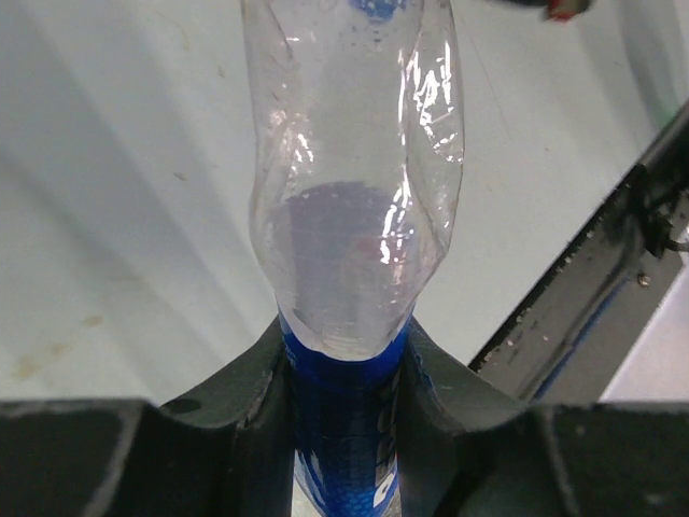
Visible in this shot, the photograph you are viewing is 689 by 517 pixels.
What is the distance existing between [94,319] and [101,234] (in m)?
0.034

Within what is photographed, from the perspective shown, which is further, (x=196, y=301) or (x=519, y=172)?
(x=519, y=172)

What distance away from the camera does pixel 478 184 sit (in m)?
0.293

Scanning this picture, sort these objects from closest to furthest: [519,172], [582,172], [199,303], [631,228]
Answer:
[199,303] < [519,172] < [582,172] < [631,228]

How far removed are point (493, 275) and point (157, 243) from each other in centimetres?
20.8

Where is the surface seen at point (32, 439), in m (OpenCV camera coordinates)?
(-0.022, 0.013, 0.033)

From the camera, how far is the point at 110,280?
190mm

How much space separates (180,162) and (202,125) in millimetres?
19

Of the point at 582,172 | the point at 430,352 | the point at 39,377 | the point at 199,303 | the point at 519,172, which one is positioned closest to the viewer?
the point at 430,352

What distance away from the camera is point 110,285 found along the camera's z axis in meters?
0.190

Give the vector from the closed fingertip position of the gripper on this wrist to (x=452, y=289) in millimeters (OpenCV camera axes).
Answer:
(65, 1, 136)

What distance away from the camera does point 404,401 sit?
94 millimetres

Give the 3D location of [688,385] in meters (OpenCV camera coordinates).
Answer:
(0.347, 0.128, 0.452)

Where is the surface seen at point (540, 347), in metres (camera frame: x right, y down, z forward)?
(0.142, 0.064, 0.329)

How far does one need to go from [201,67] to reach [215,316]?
0.110 metres

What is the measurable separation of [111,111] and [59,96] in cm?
1.8

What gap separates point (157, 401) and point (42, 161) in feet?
0.350

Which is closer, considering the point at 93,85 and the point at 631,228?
the point at 93,85

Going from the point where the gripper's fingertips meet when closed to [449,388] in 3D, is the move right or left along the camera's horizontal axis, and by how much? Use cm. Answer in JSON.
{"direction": "right", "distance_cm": 1.7}

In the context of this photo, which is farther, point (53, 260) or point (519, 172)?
point (519, 172)

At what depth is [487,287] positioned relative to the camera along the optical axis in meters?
0.301

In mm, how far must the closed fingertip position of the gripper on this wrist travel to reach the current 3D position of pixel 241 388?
70

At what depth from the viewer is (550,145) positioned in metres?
0.328

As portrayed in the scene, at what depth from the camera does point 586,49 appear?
13.52 inches

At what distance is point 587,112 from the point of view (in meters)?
0.348

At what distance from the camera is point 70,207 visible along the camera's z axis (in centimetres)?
18.2

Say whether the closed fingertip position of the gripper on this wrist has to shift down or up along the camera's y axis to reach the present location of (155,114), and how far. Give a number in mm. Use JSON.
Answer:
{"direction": "up", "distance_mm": 78}
